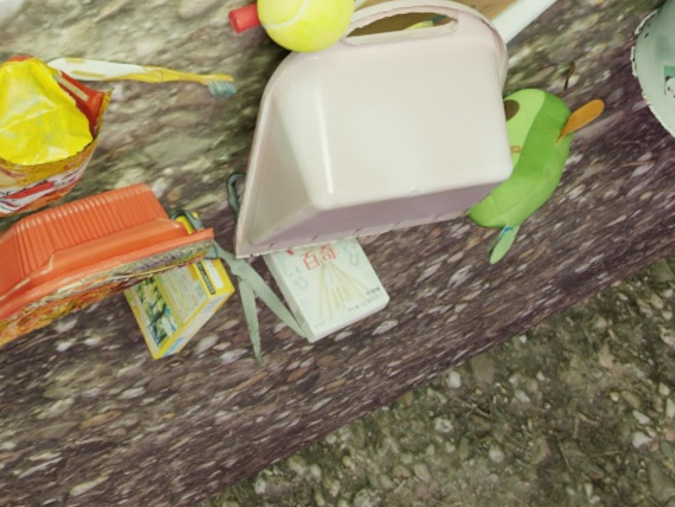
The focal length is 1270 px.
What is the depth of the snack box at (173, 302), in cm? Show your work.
Opposite edges: (138, 326), (233, 282)
Real size across the line of sight: about 10.1 cm
Size in the image = sqrt((233 - 138)^2 + (326 - 282)^2) = 105 px
Distance = focal length * real size / size in the image = 1270 * 10.1 / 105 = 122.2 cm
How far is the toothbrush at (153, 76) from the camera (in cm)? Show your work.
Opposite edges: (49, 65), (235, 87)
Real size across the line of sight: about 13.2 cm
Size in the image = sqrt((235 - 49)^2 + (87 - 65)^2) = 187 px
Distance = focal length * real size / size in the image = 1270 * 13.2 / 187 = 89.6 cm
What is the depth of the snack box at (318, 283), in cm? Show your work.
Opposite edges: (293, 247), (338, 331)
Real size across the line of sight: about 9.2 cm
Size in the image = sqrt((338 - 293)^2 + (331 - 247)^2) = 95 px
Distance = focal length * real size / size in the image = 1270 * 9.2 / 95 = 123.0 cm
